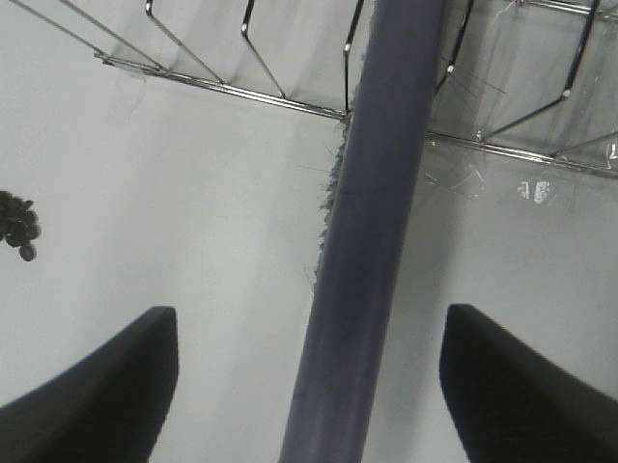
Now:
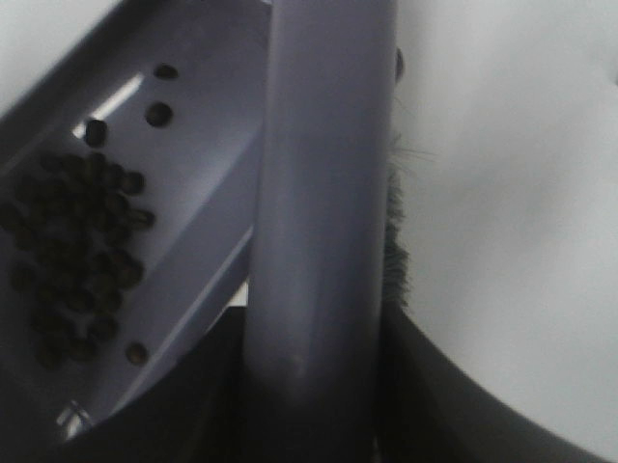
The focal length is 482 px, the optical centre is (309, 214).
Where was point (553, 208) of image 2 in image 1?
[57, 155]
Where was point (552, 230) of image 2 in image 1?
[59, 168]
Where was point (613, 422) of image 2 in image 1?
[107, 273]
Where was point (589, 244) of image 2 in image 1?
[79, 173]
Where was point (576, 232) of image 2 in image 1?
[71, 167]
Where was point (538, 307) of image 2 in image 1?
[58, 213]
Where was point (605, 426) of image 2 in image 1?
[103, 276]
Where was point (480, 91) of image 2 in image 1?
[7, 92]
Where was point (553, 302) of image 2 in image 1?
[66, 209]
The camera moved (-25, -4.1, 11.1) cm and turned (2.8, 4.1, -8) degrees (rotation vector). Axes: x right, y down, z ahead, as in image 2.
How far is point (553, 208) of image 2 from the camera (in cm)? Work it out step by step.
Match in image 1: (57, 155)
Lens distortion: small
With the camera's turn undone = (57, 155) rotated by (-2.8, -4.1, 8) degrees = (23, 139)
Parallax in x = 23 − 553 = -530 px
Pixels from centre = 23 − 309 = -286 px
Depth = (focal length × move right − pixels from centre × move ahead) / parallax = (482 × (-25) − (-286) × 11.1) / (-530) = (-12050 − (-3174.6)) / (-530) = -8875.4 / (-530) = 16.7 cm
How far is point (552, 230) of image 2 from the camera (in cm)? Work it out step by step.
Match in image 1: (59, 168)
Lens distortion: small
With the camera's turn undone = (59, 168) rotated by (-2.8, -4.1, 8) degrees = (23, 152)
Parallax in x = 23 − 552 = -529 px
Pixels from centre = 23 − 309 = -286 px
Depth = (focal length × move right − pixels from centre × move ahead) / parallax = (482 × (-25) − (-286) × 11.1) / (-529) = (-12050 − (-3174.6)) / (-529) = -8875.4 / (-529) = 16.8 cm
